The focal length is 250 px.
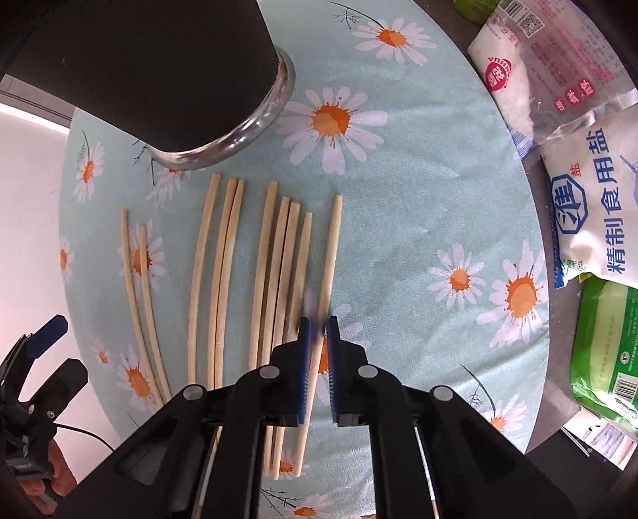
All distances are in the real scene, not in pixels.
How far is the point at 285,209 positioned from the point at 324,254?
31 mm

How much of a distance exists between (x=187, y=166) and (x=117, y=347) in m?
0.160

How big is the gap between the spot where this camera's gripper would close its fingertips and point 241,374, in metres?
0.057

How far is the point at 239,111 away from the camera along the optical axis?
0.111 metres

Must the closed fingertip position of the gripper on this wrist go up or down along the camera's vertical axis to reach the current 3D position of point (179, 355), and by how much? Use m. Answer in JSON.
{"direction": "down", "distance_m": 0.025}

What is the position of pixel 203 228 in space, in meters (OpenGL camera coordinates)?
(-0.066, 0.021, -0.132)

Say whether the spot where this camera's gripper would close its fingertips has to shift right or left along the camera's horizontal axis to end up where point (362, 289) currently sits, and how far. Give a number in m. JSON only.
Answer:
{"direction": "right", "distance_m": 0.023}

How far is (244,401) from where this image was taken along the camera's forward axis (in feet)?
0.204

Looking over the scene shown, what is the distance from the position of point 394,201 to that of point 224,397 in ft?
0.391

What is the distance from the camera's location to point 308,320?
0.389 ft

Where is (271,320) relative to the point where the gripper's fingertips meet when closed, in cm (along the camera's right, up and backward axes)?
(-2.6, 0.6, -0.1)

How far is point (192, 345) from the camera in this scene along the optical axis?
136mm

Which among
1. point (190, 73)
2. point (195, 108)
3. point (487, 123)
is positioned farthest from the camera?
point (487, 123)

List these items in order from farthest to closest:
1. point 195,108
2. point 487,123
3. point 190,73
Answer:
point 487,123
point 195,108
point 190,73

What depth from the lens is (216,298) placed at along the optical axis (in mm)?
133

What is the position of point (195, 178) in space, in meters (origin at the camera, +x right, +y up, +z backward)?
(-0.076, 0.054, -0.133)

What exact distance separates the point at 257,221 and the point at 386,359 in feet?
0.346

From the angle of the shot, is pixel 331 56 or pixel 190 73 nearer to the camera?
pixel 190 73

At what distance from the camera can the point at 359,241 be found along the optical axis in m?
0.126

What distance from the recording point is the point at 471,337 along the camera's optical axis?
121mm

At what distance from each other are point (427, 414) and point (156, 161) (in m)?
0.207

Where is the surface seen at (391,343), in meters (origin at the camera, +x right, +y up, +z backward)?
(0.041, -0.044, -0.126)

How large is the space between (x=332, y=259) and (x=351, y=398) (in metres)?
0.073

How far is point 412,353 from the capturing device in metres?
0.125

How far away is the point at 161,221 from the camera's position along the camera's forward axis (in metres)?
0.137

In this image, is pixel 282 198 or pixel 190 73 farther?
pixel 282 198

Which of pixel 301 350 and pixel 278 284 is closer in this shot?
pixel 301 350
